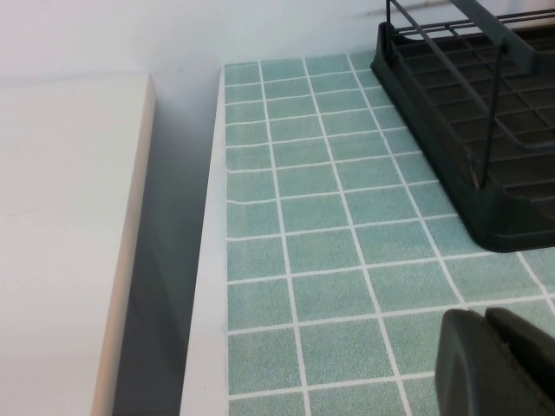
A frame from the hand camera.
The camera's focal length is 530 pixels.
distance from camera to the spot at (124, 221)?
about 41.3 cm
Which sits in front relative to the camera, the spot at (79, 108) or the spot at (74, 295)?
the spot at (74, 295)
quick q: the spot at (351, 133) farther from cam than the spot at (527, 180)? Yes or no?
yes
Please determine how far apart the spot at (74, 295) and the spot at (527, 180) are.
about 32.3 cm
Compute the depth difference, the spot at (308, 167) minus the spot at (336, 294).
about 11.3 cm
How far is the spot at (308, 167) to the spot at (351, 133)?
about 6.6 cm
